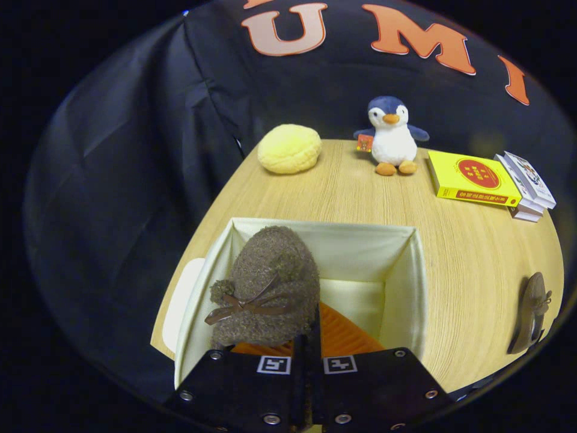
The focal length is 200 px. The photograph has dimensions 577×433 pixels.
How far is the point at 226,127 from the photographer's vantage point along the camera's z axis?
0.796 meters

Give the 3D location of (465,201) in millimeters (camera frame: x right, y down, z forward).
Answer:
(431, -49, 338)

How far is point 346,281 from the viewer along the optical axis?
26.5 centimetres

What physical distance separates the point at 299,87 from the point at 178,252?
0.936m

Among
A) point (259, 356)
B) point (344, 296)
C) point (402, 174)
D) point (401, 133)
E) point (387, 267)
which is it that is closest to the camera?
point (259, 356)

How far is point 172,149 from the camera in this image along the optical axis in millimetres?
695

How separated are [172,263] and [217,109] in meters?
0.799

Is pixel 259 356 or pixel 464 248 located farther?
pixel 464 248

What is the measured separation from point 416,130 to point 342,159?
0.756ft

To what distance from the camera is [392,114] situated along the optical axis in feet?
1.110

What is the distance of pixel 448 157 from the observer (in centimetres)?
38.9

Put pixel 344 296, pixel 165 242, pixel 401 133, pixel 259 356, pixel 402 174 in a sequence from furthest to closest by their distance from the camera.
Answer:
pixel 165 242
pixel 402 174
pixel 401 133
pixel 344 296
pixel 259 356

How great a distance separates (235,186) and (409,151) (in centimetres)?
48.0

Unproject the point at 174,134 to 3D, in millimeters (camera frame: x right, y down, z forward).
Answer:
(-485, -396, 660)

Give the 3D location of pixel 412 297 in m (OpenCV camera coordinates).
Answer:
(0.103, 0.078, 0.130)

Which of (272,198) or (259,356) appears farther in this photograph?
(272,198)

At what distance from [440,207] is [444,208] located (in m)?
0.012

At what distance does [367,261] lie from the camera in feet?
0.692

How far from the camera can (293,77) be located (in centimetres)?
53.9

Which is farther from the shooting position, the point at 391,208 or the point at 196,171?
the point at 196,171

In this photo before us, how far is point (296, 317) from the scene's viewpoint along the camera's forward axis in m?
0.103

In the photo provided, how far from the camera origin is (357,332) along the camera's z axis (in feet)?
0.289

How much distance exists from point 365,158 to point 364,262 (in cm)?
40.9
